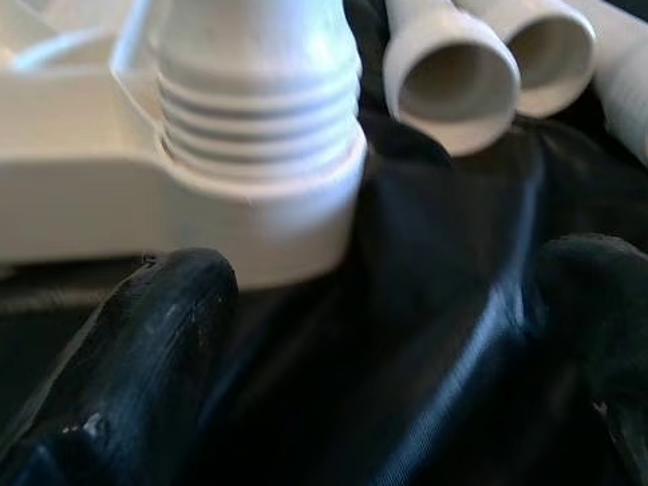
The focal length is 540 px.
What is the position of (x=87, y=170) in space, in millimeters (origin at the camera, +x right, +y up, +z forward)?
(-61, 19, 141)

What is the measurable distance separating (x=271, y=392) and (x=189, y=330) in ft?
0.166

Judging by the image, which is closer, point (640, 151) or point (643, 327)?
point (643, 327)

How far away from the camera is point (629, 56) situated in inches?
7.89

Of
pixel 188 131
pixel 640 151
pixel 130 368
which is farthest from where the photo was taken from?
pixel 640 151

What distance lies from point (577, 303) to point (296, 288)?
8.0 cm

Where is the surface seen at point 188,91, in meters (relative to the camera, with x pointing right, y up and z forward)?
(-0.031, 0.035, 0.124)

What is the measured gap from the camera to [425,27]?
0.645 ft

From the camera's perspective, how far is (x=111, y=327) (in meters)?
0.070

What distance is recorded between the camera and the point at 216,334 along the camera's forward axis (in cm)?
8.9

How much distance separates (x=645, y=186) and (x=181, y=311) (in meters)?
0.184

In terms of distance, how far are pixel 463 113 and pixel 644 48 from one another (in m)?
0.071

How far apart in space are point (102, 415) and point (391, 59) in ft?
0.571

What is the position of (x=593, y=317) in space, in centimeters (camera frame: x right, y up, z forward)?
(4.0, -1.1, 8.0)

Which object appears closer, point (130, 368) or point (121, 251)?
point (130, 368)

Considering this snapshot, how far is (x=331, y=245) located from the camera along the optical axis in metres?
0.150

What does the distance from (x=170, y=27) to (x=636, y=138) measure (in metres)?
0.167

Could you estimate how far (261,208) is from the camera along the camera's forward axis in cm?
13.4

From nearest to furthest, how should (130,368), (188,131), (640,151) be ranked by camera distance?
(130,368) < (188,131) < (640,151)

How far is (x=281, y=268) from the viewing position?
148 mm

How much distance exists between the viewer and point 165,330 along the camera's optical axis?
0.233 ft

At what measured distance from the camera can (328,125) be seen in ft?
0.429

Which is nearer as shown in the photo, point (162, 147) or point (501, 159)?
point (162, 147)
